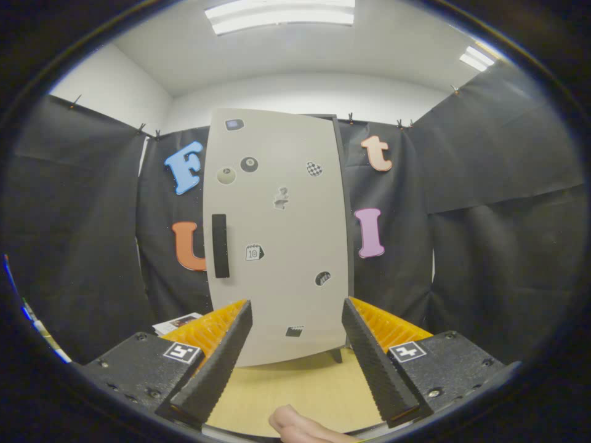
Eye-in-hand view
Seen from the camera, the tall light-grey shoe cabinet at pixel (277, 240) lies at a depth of 440 millimetres.
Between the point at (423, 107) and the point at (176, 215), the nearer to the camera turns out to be the point at (176, 215).
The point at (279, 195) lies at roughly 453 millimetres from the camera.
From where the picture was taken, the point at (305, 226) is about 472 millimetres away.
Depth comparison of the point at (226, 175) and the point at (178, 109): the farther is the point at (178, 109).
